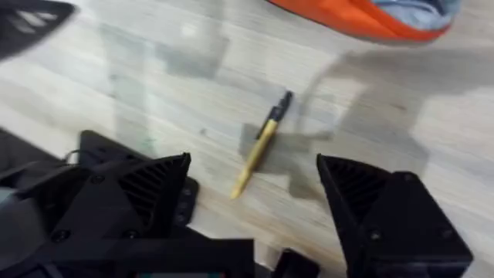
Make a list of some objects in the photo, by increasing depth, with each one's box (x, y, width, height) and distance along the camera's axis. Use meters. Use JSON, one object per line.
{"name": "orange fabric pouch", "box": [269, 0, 180, 42], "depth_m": 0.197}
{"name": "yellow and black pen", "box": [231, 91, 62, 108], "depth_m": 0.304}

